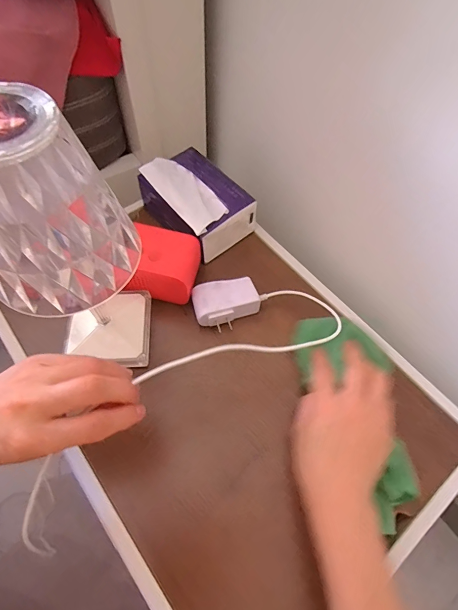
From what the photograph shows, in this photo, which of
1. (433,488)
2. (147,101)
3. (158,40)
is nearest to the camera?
(433,488)

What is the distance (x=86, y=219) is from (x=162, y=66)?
35.6cm

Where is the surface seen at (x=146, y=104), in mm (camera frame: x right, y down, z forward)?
(-114, -278, 495)

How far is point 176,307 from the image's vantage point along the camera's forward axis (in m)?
0.426

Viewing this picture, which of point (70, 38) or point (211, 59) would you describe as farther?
point (211, 59)

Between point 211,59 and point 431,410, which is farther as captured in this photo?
point 211,59

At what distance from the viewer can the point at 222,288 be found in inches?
16.13

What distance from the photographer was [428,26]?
0.530m

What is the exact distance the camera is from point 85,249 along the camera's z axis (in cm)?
23.0

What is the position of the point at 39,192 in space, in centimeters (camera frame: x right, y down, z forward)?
(-10.0, -6.0, 18.8)

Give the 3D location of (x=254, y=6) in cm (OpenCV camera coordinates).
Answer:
(3.4, -39.3, 46.9)

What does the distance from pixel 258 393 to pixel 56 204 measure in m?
0.266

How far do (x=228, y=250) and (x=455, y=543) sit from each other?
56.8 centimetres

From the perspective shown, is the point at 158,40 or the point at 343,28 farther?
the point at 343,28

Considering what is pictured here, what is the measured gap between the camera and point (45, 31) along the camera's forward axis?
0.380 metres

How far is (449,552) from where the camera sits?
1.773ft

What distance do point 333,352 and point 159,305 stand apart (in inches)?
8.01

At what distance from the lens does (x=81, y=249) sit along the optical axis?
22.9 centimetres

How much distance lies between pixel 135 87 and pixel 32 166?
356 mm

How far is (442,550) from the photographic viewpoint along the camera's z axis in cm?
54.0

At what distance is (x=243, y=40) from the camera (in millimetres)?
504

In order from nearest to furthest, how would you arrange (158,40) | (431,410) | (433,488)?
(433,488), (431,410), (158,40)

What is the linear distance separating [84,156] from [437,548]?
0.692 metres
